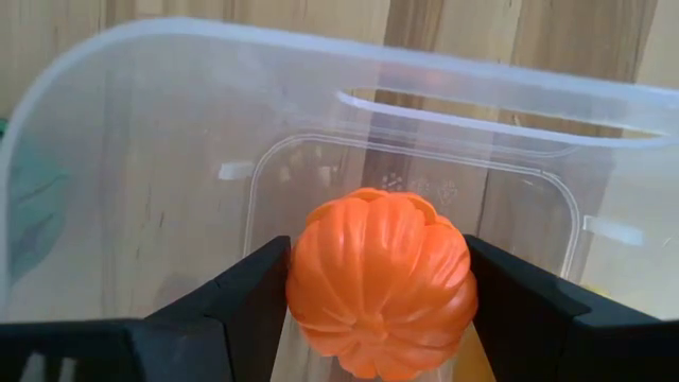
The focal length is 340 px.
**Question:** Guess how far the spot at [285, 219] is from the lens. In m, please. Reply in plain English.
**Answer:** Along the camera's viewing axis, the spot at [285, 219] is 0.127 meters out.

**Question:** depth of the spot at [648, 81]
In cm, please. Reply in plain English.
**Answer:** The camera sees the spot at [648, 81] at a depth of 11.5 centimeters.

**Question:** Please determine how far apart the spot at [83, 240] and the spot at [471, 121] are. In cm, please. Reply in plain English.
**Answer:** Going straight from the spot at [83, 240] to the spot at [471, 121] covers 15.1 centimeters.

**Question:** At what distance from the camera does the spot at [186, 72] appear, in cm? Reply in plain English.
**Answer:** The spot at [186, 72] has a depth from the camera of 11.9 centimeters.

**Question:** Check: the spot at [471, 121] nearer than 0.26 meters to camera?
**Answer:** yes

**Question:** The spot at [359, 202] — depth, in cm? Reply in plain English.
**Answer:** From the lens, the spot at [359, 202] is about 9.1 centimeters away.

